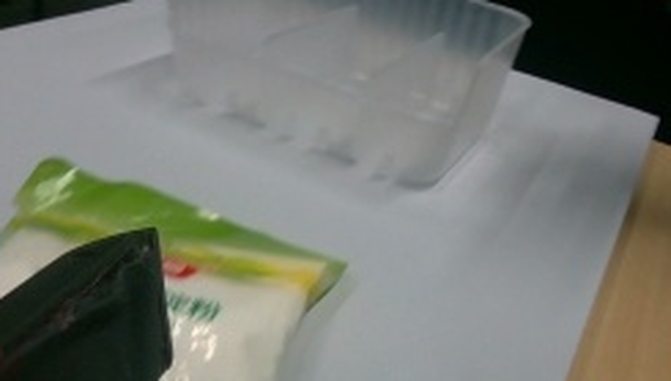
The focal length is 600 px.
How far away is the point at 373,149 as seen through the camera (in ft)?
1.281

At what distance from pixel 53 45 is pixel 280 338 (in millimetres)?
384

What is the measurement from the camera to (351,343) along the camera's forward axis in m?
0.272

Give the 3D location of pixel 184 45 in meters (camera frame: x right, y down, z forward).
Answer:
(-0.103, -0.100, 0.433)

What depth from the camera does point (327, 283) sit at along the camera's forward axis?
28.6cm

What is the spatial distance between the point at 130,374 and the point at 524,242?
308 mm

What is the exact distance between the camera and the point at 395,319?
0.940ft

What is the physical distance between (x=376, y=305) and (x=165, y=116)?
22.4 centimetres

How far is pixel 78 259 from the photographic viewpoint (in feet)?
0.257

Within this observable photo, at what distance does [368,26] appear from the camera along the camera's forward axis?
0.498 m

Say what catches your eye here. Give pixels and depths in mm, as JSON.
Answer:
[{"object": "bag", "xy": [217, 316], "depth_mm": 230}, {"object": "tray", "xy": [343, 56], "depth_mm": 498}]

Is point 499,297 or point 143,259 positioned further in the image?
point 499,297

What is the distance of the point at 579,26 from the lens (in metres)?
0.735

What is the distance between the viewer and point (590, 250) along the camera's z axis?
0.351 m

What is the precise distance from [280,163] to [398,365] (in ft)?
0.582

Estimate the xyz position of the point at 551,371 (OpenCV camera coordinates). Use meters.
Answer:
(0.102, 0.085, 0.266)

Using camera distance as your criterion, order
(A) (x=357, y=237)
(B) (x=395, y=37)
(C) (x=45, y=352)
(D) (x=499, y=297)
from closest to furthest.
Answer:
(C) (x=45, y=352)
(D) (x=499, y=297)
(A) (x=357, y=237)
(B) (x=395, y=37)

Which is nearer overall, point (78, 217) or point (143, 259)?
point (143, 259)
